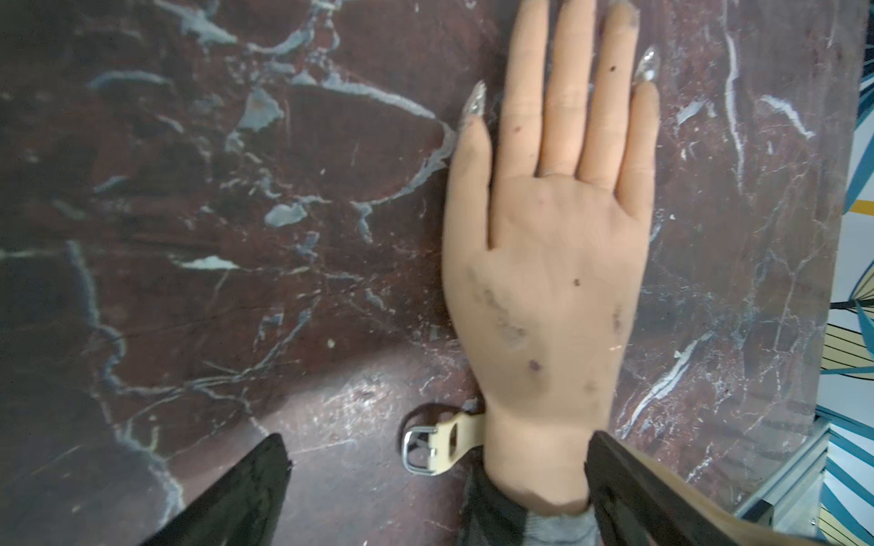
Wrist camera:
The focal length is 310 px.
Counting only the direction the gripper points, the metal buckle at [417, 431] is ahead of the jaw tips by 3.3 centimeters.
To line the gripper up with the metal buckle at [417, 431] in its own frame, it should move 0.8 centimeters to the left and 3.7 centimeters down.
